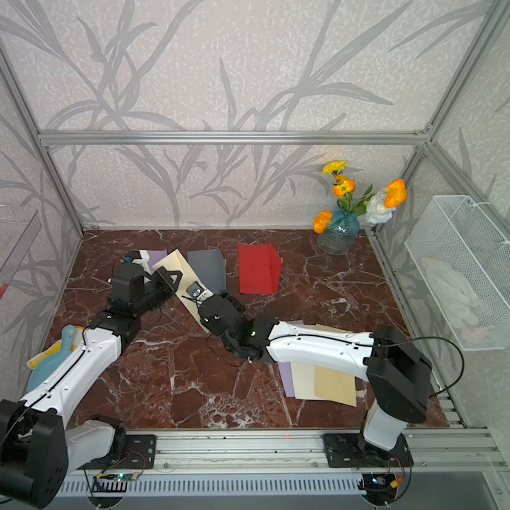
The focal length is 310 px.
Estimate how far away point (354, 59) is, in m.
0.821
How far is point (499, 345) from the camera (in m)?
0.712
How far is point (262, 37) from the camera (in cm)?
78.4
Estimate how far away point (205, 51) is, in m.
0.804
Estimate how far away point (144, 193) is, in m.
1.147
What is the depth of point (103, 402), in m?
0.827
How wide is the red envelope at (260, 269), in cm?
14.7
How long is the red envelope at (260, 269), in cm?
21.2
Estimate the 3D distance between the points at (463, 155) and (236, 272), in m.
0.732
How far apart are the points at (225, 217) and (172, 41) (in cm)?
61.4
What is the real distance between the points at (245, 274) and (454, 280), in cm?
58.9
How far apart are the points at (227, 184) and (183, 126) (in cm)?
25.6
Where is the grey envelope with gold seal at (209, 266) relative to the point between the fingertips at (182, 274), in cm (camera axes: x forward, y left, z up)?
29.5, -6.6, 1.0
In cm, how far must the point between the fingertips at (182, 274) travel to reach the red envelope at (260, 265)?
38.8
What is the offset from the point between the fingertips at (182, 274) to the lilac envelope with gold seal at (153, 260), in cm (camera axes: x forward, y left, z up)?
-3.4, 7.1, 3.8
